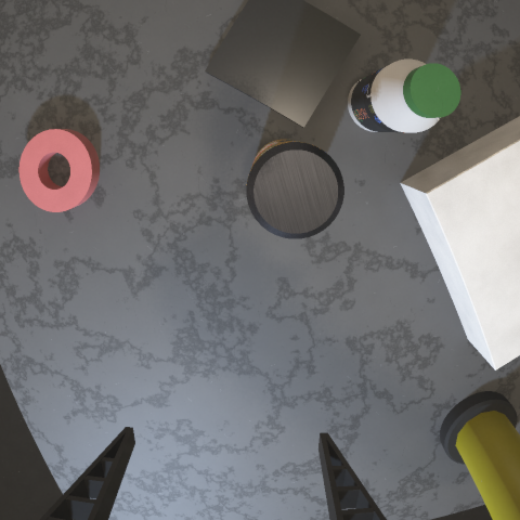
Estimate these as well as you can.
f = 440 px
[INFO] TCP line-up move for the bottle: right: 91mm, then up: 122mm
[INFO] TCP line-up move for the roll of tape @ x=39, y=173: left: 178mm, then up: 74mm
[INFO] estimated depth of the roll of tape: 347mm
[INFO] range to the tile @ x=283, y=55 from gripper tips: 290mm
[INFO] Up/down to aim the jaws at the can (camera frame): up
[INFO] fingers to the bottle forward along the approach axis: 123mm
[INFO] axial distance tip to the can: 115mm
